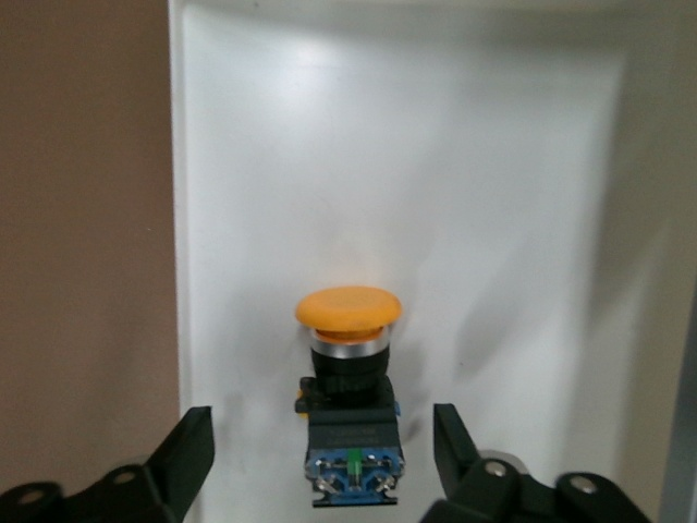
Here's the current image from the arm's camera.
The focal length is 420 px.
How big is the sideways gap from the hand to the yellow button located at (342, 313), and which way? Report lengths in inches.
0.3 inches to the right

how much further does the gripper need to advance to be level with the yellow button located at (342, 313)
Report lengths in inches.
1.4 inches

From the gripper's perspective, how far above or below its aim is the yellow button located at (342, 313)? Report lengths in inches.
1.3 inches up

